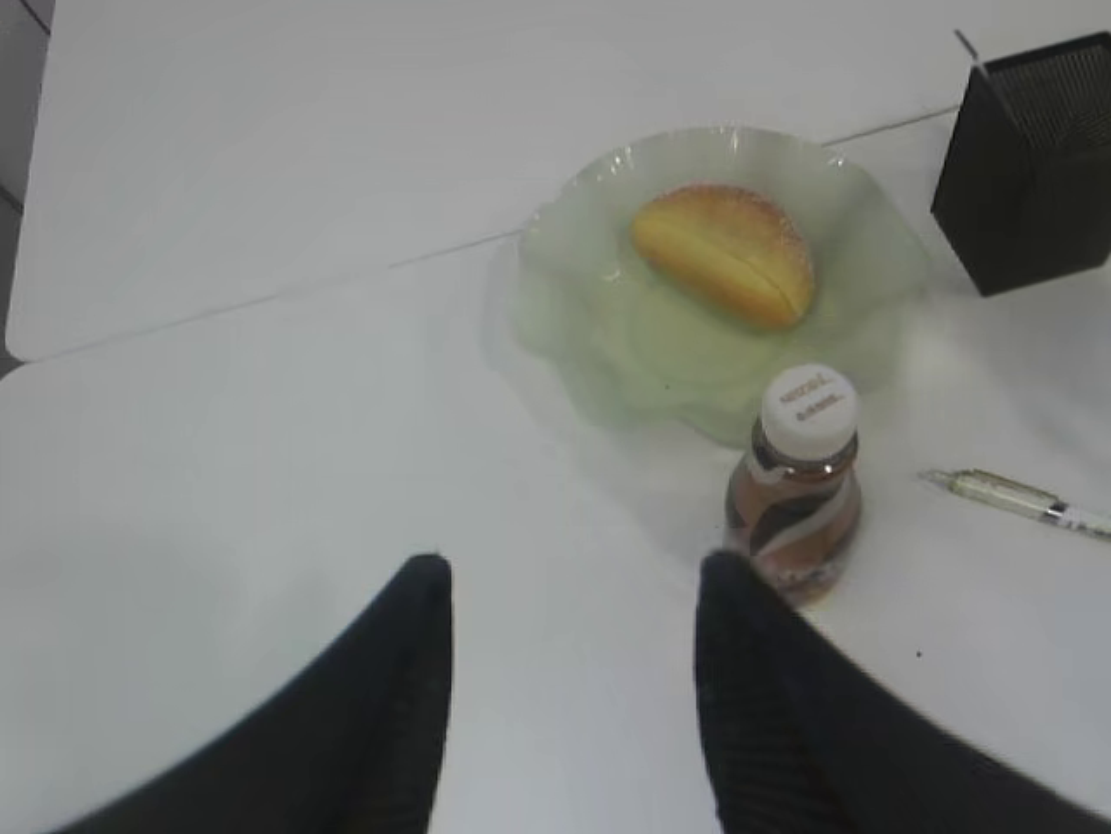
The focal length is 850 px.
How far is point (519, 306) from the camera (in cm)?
47.8
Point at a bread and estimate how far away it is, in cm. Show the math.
Location: (723, 242)
Opposite edges: (650, 202), (814, 291)
Apparent span = sqrt((814 - 650)**2 + (291 - 202)**2) = 187 px
Actual span ~ 10.6 cm
Depth = focal length * actual span / apparent span = 850 * 10.6 / 187 = 48.2 cm
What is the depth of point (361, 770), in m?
0.071
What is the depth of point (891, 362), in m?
0.465
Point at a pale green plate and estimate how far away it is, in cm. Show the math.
Location: (637, 348)
Opposite edges: (519, 251), (902, 312)
Apparent span = sqrt((902 - 519)**2 + (312 - 251)**2) = 388 px
Actual span ~ 21.0 cm
Depth = focal length * actual span / apparent span = 850 * 21.0 / 388 = 46.0 cm
